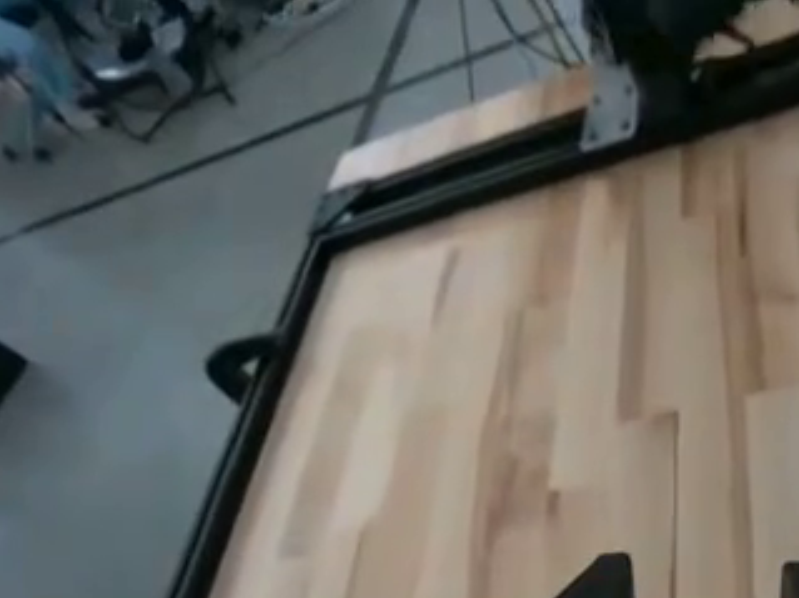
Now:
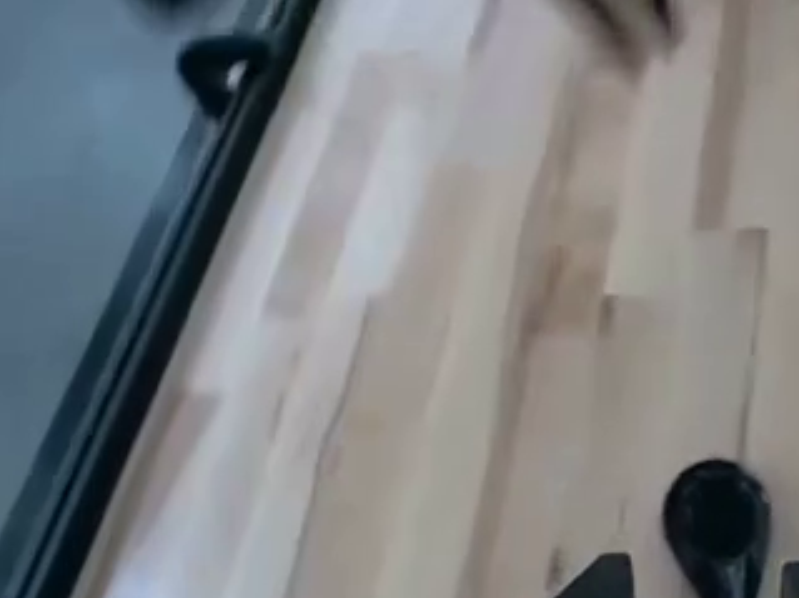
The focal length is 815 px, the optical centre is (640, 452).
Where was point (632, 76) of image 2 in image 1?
[561, 307]
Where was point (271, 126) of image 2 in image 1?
[282, 402]
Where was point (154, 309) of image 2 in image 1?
[189, 568]
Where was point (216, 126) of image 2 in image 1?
[238, 408]
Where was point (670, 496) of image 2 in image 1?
out of view
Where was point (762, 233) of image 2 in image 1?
[674, 415]
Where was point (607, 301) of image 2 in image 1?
[552, 495]
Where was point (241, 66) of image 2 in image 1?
[255, 360]
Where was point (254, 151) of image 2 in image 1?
[268, 424]
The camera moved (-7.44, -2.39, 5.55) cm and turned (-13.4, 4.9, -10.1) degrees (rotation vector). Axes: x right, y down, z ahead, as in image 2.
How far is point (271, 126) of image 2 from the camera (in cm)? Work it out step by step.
Match in image 1: (282, 402)
Lens distortion: small
Corrected for the turn = (282, 402) rotated by (13.4, -4.9, 10.1) degrees = (207, 122)
Disparity in x = 207 − 271 = -64 px
Pixels from centre = 207 − 640 = -433 px
Depth = (focal length × move right − pixels from centre × move ahead) / disparity = (815 × (-7.44) − (-433) × 5.55) / (-64) = (-6063.6 − (-2403.15)) / (-64) = -3660.45 / (-64) = 57.2 cm
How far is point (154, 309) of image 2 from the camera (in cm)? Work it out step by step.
Match in image 1: (189, 568)
Lens distortion: small
Corrected for the turn = (189, 568) rotated by (13.4, -4.9, 10.1) degrees = (93, 286)
Disparity in x = 93 − 154 = -61 px
Pixels from centre = 93 − 640 = -547 px
Depth = (focal length × move right − pixels from centre × move ahead) / disparity = (815 × (-7.44) − (-547) × 5.55) / (-61) = (-6063.6 − (-3035.85)) / (-61) = -3027.75 / (-61) = 49.6 cm
